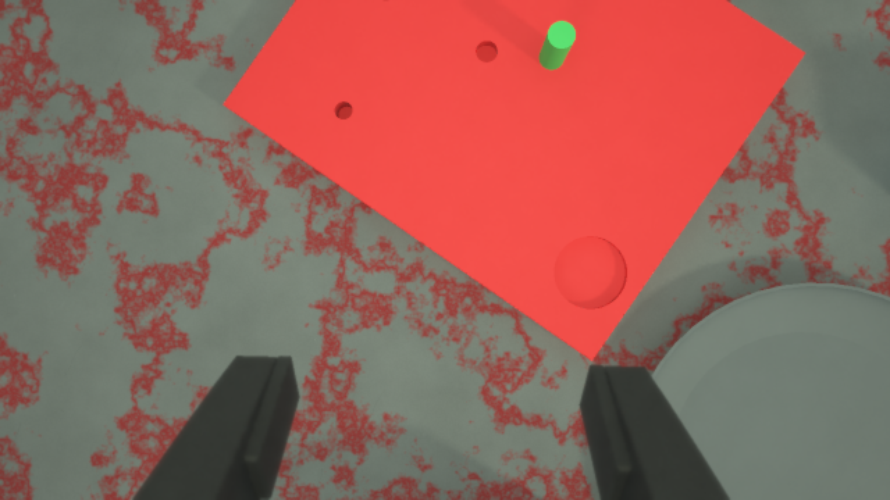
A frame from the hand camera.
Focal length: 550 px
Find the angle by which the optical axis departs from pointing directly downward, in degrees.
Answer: Approximately 2 deg
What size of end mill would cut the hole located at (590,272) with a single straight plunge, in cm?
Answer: Approximately 3.3 cm
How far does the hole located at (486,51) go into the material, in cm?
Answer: Approximately 0.6 cm
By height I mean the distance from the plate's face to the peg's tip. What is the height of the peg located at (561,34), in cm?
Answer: Approximately 2.5 cm
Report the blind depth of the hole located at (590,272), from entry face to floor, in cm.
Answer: Approximately 0.3 cm
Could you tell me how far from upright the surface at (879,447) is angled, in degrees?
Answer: Approximately 90 deg
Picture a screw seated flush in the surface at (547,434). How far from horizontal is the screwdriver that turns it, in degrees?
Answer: Approximately 90 deg
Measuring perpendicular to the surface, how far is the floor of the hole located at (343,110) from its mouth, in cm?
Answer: Approximately 0.8 cm
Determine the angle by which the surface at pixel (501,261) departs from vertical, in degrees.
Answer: Approximately 90 deg
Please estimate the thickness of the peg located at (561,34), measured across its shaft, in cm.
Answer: Approximately 1.2 cm
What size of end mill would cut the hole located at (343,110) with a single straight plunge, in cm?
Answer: Approximately 0.8 cm
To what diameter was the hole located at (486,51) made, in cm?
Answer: Approximately 1.0 cm
